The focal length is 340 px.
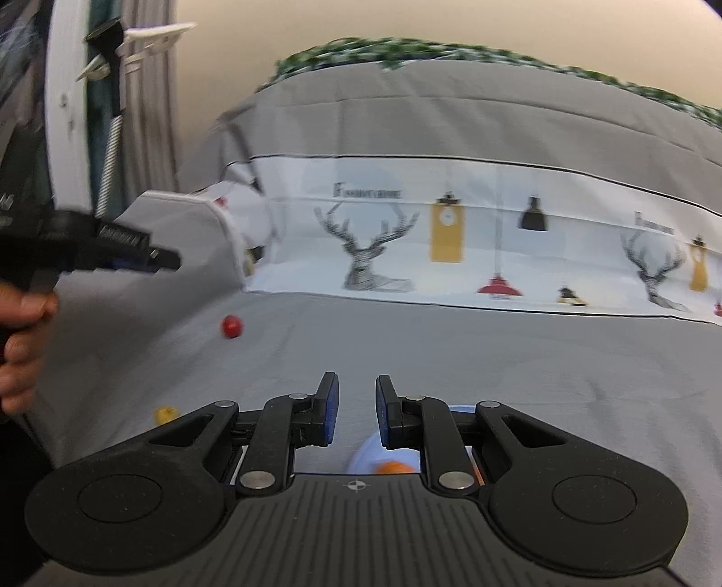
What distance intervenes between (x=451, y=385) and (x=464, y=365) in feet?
0.133

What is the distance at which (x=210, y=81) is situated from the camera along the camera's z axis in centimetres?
78.8

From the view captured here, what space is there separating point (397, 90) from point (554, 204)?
14.80 inches

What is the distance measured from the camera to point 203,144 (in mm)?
700

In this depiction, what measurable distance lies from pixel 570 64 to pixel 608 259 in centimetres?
49.8

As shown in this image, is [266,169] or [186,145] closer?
[266,169]

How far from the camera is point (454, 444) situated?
7.2cm

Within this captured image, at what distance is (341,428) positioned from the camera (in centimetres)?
32.3

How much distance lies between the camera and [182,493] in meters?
0.048

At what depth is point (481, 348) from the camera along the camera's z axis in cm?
42.6

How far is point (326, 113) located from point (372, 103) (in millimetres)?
96

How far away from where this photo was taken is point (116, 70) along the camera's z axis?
492mm

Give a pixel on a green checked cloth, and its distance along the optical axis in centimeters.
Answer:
[406, 48], 59.1 centimeters

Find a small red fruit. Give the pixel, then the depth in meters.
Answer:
[231,326], 0.455 meters

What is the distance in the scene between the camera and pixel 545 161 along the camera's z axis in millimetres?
527

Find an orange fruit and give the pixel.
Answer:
[391,468]

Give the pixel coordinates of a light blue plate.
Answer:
[367,454]

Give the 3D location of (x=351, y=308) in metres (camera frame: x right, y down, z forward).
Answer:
(-0.011, 0.008, 0.528)

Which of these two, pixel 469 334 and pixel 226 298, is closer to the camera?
pixel 469 334

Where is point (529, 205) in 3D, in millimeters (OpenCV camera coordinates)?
(321, -183, 556)

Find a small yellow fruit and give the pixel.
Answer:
(164,414)

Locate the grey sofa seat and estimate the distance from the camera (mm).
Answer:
(497,352), 417 mm
